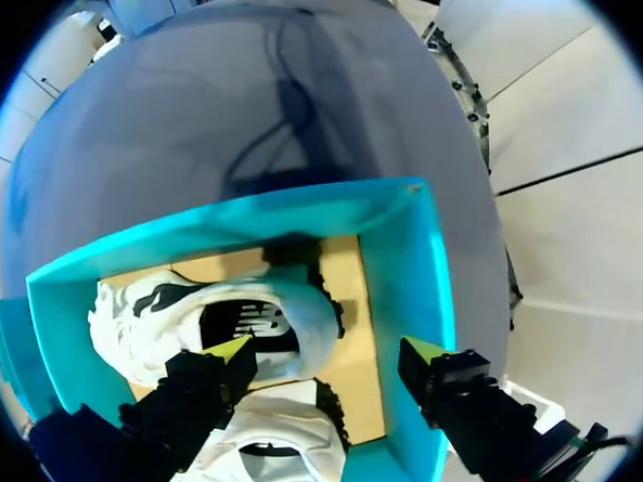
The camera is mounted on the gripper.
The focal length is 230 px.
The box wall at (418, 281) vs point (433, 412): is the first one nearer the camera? No
